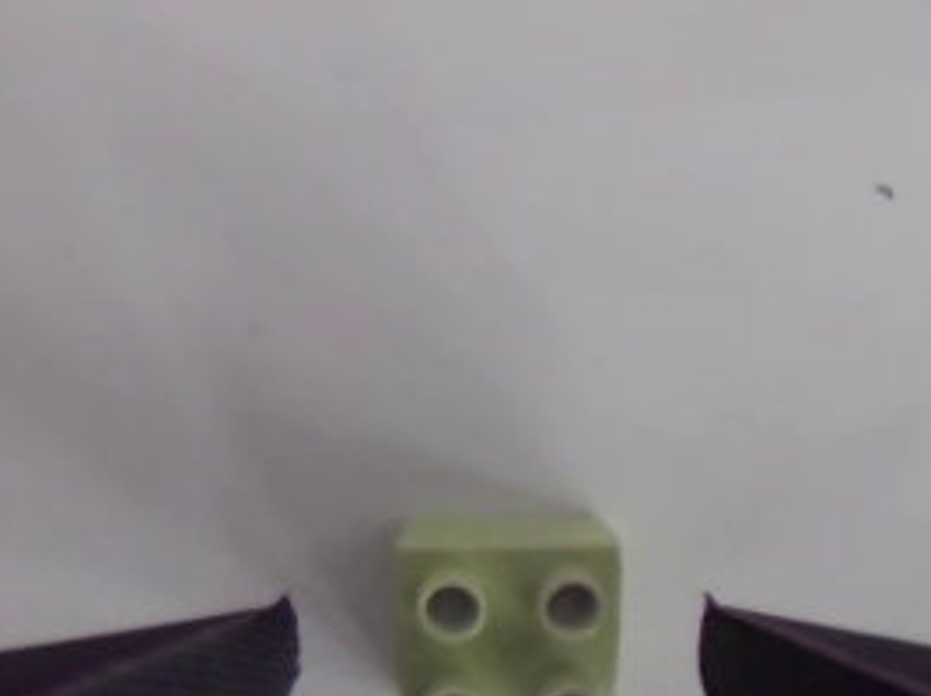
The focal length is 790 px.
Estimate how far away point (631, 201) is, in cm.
12.2
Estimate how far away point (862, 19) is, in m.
0.12
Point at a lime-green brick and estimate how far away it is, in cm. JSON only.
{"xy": [533, 655], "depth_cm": 10.5}
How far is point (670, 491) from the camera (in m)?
0.13
